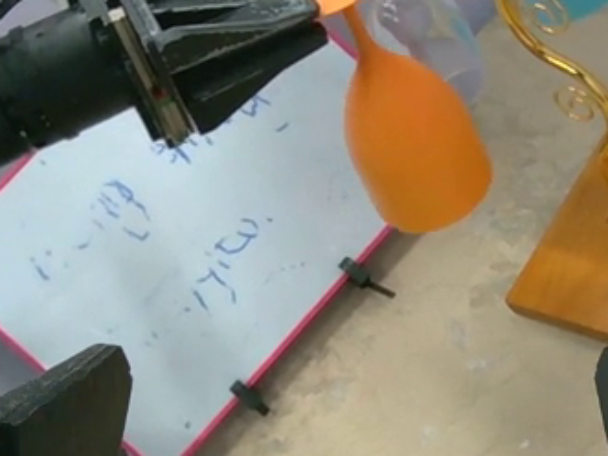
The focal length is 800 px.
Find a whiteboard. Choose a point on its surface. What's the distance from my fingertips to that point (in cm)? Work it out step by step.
Where the fingertips would meet: at (360, 355), depth ≈ 15.0 cm
Whiteboard: at (157, 250), depth ≈ 73.8 cm
Forward = object depth − fingertip depth = 73.8 − 15.0 = 58.8 cm
Right of the fingertips ≈ -19.5 cm
Down from the fingertips ≈ -3.7 cm
Straight-line distance = √(forward² + right² + down²) = √(58.8² + (-19.5)² + (-3.7)²) = 62.1 cm
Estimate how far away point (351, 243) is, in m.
0.756
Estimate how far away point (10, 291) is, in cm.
72.4
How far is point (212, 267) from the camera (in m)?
0.742
